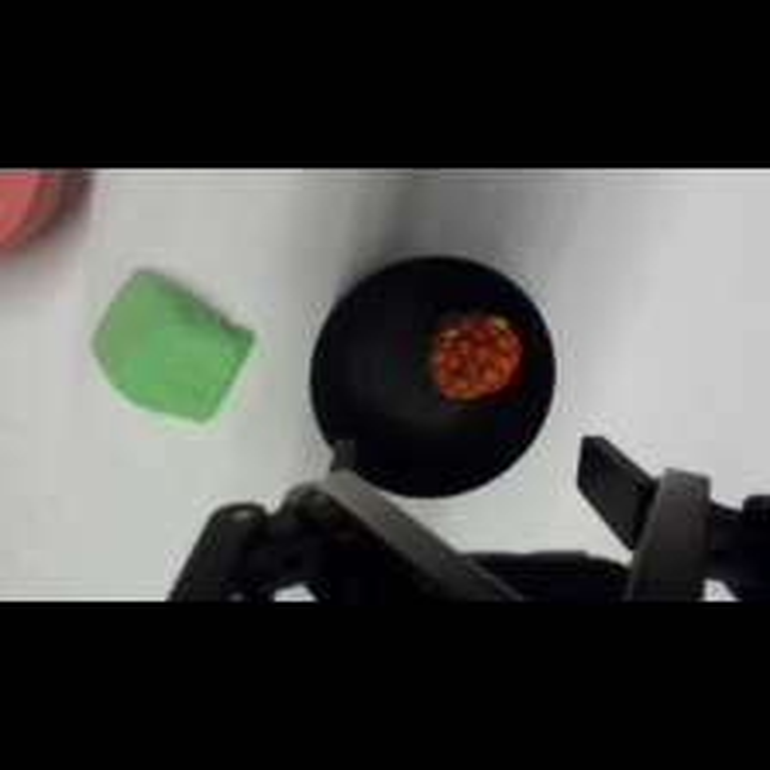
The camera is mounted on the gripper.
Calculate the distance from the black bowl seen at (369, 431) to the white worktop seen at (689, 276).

around 30.3 cm

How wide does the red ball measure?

around 6.8 cm

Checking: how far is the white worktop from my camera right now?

around 35.5 cm

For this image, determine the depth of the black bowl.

around 33.8 cm

